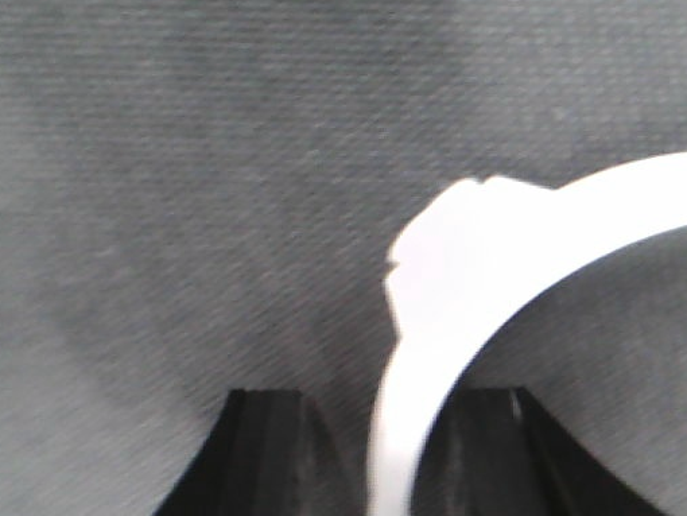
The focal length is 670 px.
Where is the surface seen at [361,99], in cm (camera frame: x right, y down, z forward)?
(0.3, -2.4, 10.1)

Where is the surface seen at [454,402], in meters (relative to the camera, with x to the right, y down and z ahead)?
(0.017, 0.022, 0.101)

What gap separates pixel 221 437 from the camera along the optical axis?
3.71 inches

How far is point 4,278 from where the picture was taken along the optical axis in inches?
4.49

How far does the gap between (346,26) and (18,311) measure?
0.235 ft

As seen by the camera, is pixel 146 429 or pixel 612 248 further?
pixel 146 429

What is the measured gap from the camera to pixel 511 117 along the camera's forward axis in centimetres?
9.9

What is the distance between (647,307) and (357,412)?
2.01 inches

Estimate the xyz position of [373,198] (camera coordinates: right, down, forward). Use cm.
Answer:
(0.5, -0.9, 10.5)

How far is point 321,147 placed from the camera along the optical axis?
103mm

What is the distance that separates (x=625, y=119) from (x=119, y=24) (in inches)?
2.99

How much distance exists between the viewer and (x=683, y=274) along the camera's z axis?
4.12 inches

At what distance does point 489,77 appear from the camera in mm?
98

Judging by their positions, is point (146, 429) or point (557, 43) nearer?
point (557, 43)

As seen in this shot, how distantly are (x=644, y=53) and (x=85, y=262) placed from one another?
0.302 feet

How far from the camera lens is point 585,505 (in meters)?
0.074

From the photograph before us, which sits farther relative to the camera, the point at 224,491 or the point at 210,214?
the point at 210,214

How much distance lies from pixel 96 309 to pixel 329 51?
0.057 m

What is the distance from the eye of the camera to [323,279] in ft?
0.360

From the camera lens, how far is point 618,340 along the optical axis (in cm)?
10.9

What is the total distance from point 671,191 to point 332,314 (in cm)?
5.5
